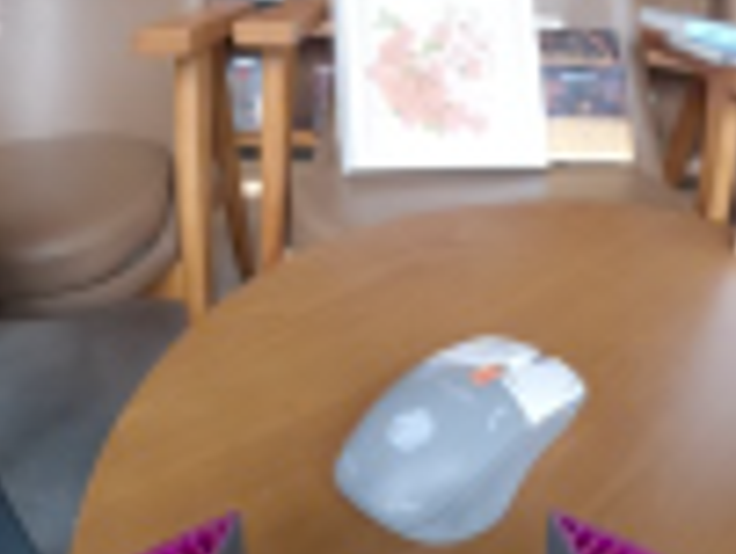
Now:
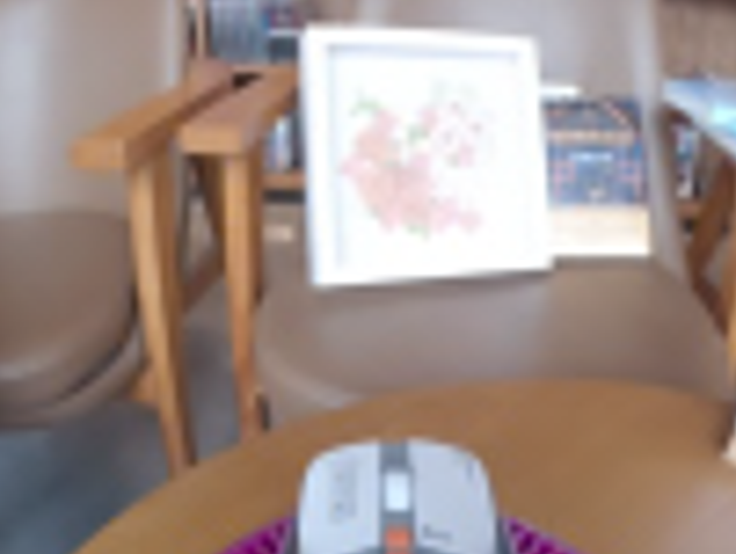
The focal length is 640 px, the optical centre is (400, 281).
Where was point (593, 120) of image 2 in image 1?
[578, 47]
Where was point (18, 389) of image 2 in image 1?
[63, 267]
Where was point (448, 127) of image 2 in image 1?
[457, 43]
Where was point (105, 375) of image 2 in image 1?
[141, 263]
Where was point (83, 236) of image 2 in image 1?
[104, 153]
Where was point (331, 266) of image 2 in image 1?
[362, 153]
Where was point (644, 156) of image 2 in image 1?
[623, 78]
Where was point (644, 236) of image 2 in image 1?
[627, 145]
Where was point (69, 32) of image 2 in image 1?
out of view
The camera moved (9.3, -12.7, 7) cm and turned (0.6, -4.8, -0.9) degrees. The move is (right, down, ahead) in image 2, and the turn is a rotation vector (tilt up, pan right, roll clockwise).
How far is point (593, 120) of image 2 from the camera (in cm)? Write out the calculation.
In image 1: (578, 47)
Lens distortion: too large to triangulate
Depth by eye ≈ 80.4 cm
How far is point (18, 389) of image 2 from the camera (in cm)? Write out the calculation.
In image 1: (63, 267)
Lens distortion: too large to triangulate
Depth by eye ≈ 57.4 cm
